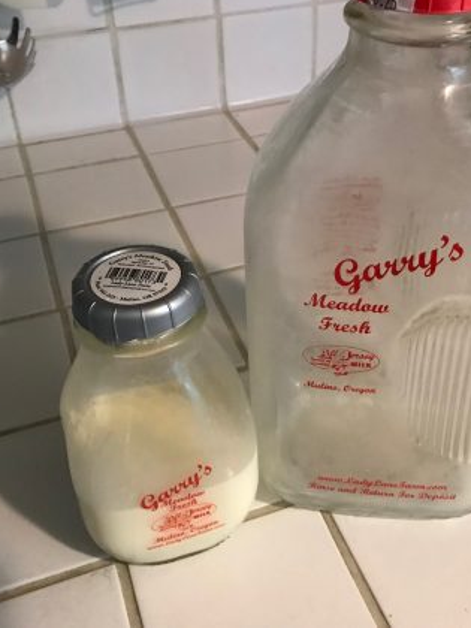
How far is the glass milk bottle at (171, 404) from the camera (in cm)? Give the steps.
Edges: (121, 246), (183, 557)
True span ≈ 14.4 cm
Span in pixels = √((183 - 121)² + (557 - 246)²) = 317 px
Focal length ≈ 780 px
Distance = focal length · true span / span in pixels = 780 · 14.4 / 317 = 35.4 cm
